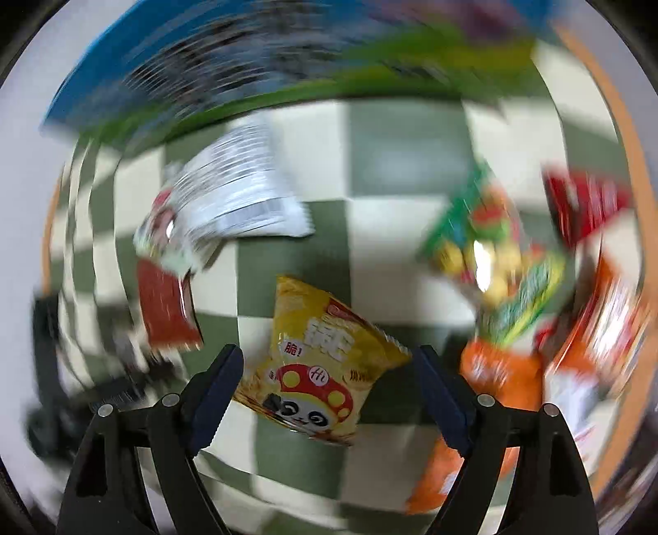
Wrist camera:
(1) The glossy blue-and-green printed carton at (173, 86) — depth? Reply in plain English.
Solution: The distance between the lens and the glossy blue-and-green printed carton at (173, 86) is 11.0 cm.
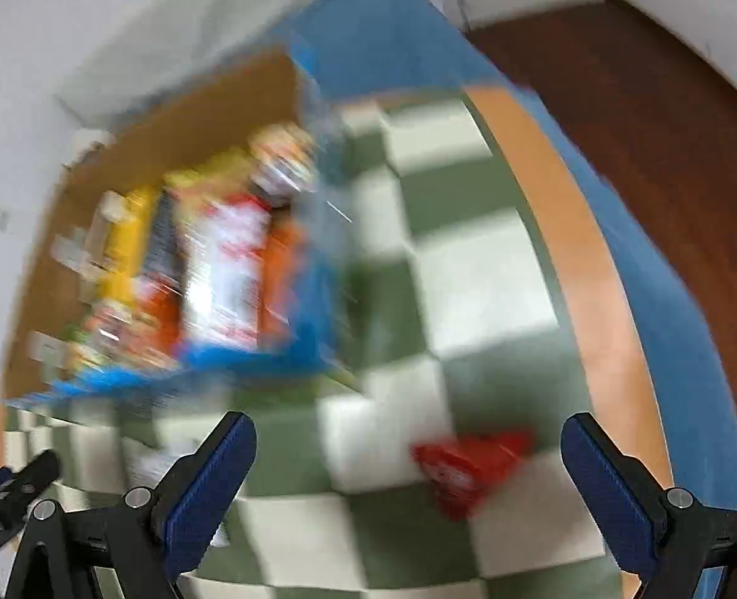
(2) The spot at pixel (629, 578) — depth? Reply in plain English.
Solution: The distance between the lens and the spot at pixel (629, 578) is 14.4 cm.
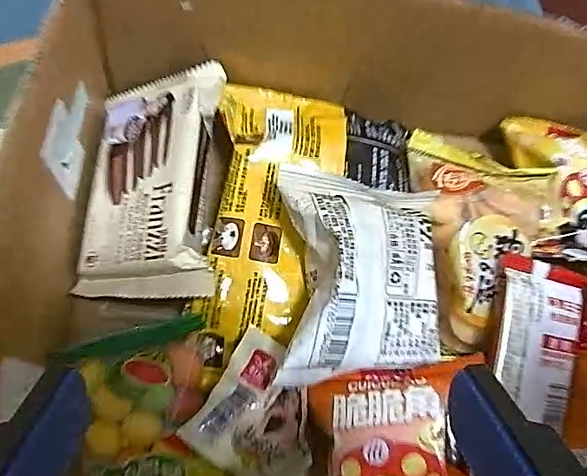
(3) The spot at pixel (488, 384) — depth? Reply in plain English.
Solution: The distance between the lens and the spot at pixel (488, 384) is 10.6 cm.
